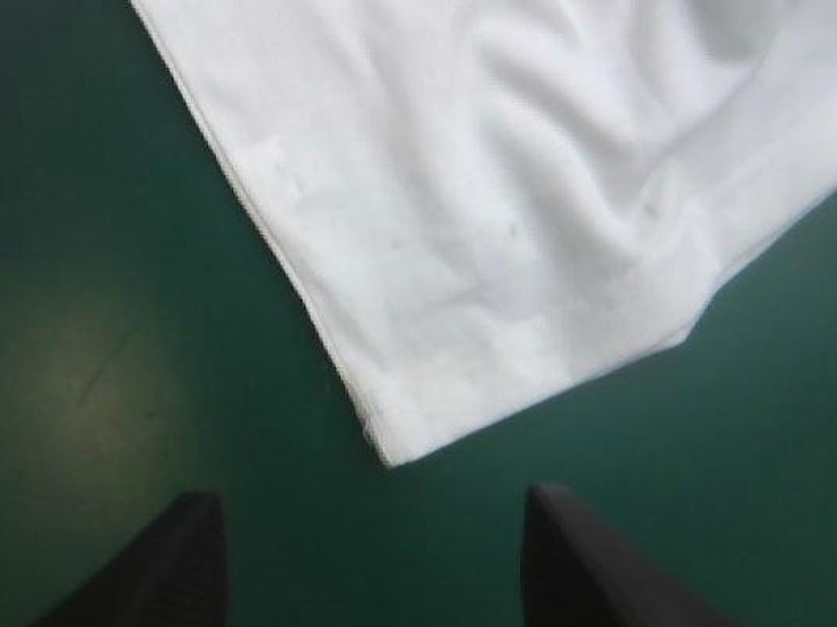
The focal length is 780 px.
Prompt: Please estimate how far the cloth at (506, 196) lies ahead of the gripper tips along its pointing axis. In millimetres, please. A rough figure will do.
Response: 118 millimeters

Prompt: Lining up with the cloth at (506, 196) — what's the left/right and up/down move for the gripper in millimetres? A rough figure will do.
Response: right by 38 millimeters, then up by 32 millimeters

